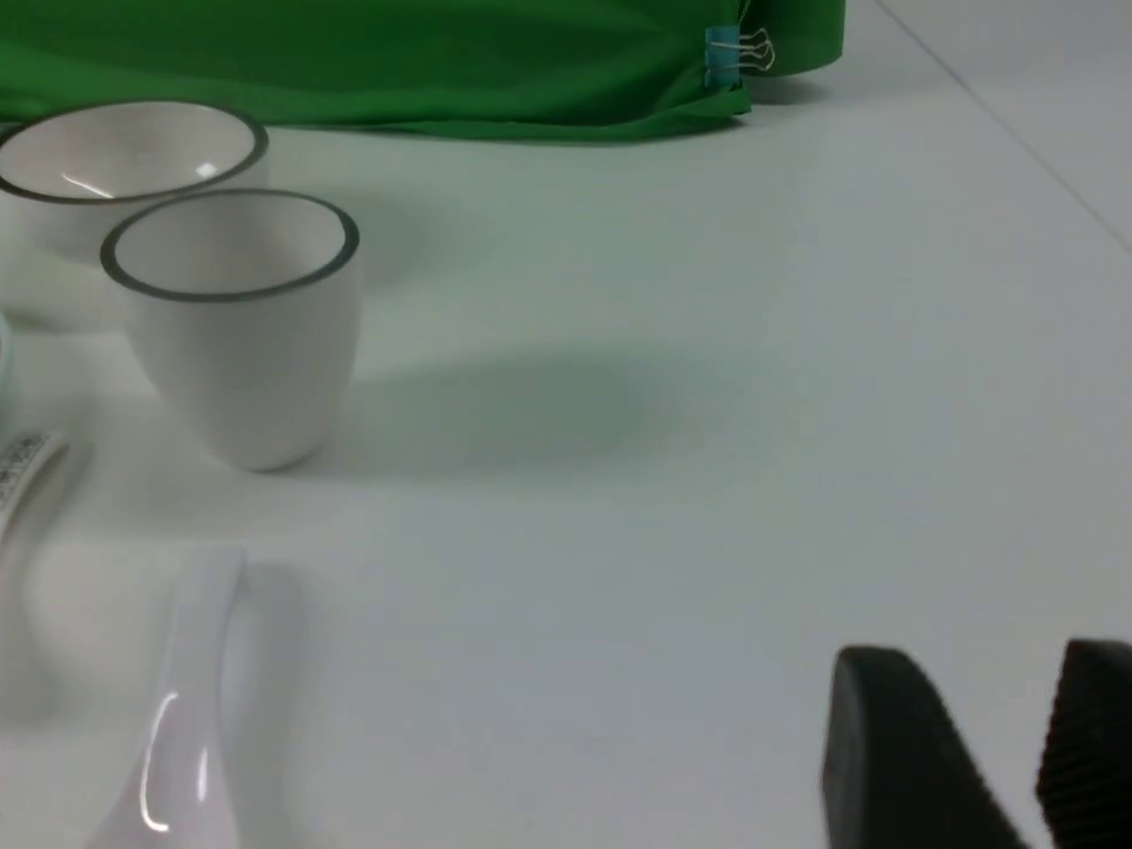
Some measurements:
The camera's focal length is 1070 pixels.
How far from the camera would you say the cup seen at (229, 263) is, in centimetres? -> 37.4 centimetres or so.
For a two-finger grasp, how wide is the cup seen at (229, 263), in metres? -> Just about 0.072 metres.
